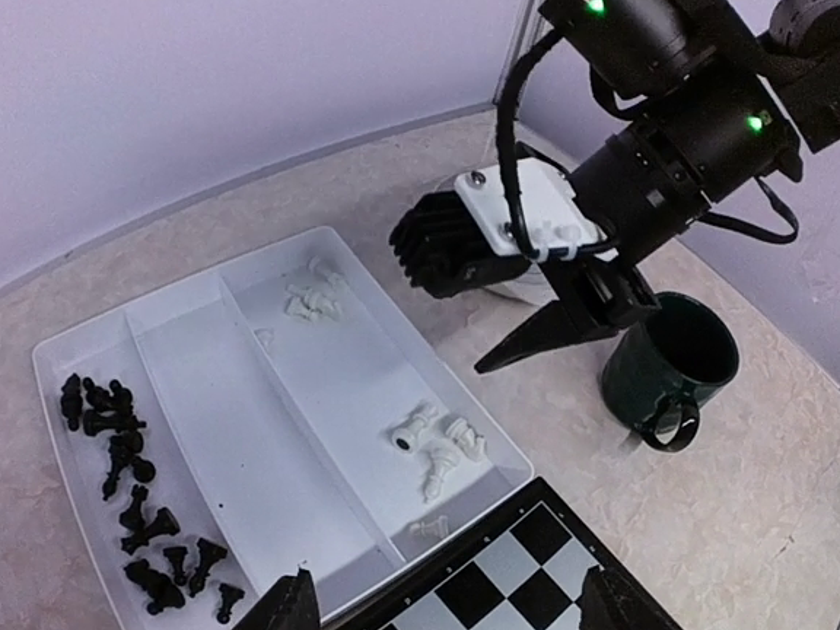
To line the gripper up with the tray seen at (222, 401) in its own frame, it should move 16 cm left and 10 cm down.
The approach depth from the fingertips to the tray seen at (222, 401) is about 23 cm.
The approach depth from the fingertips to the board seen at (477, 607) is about 12 cm.
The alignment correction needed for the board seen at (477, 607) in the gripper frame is 2 cm right and 18 cm down.
